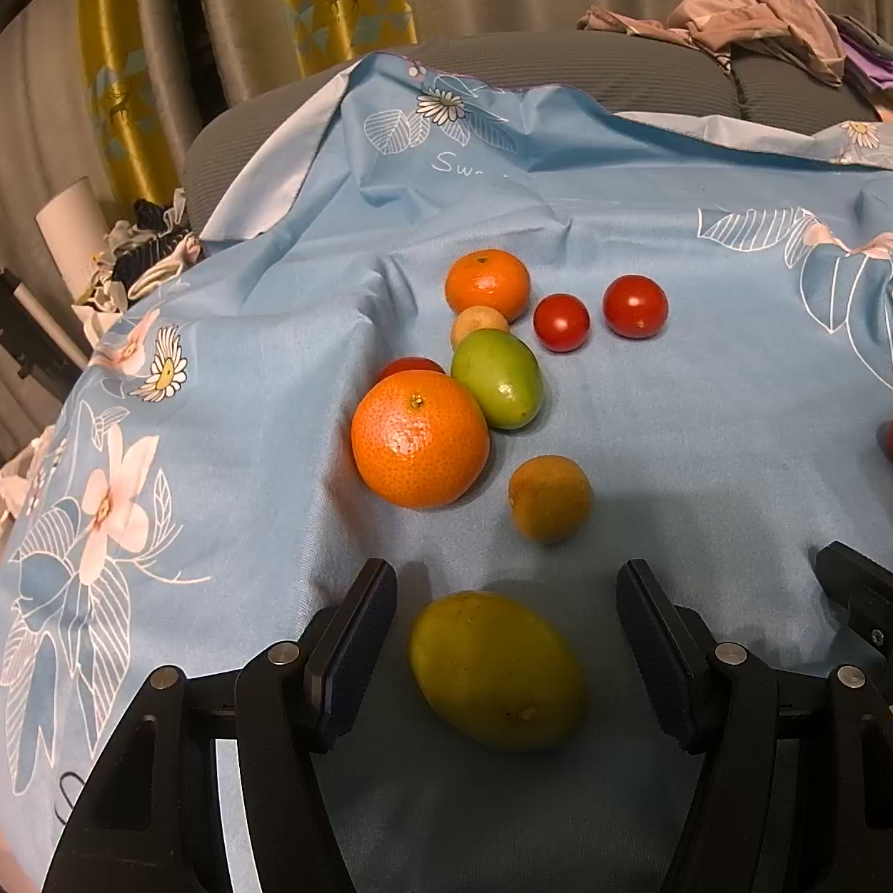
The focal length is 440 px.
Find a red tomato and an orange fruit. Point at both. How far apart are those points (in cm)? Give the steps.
Red tomato: pixel (636, 308), depth ≈ 18.1 cm
Orange fruit: pixel (422, 440), depth ≈ 12.4 cm
Gap across the image ≈ 10.1 cm
Depth gap = 18.1 − 12.4 = 5.7 cm
Total distance = √(gap across the image² + depth gap²) = √(10.1² + 5.7²) = 11.6 cm
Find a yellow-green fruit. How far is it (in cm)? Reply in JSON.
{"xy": [493, 669], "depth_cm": 8.3}
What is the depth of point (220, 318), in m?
0.22
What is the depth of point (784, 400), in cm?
16.0
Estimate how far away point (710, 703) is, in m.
0.06
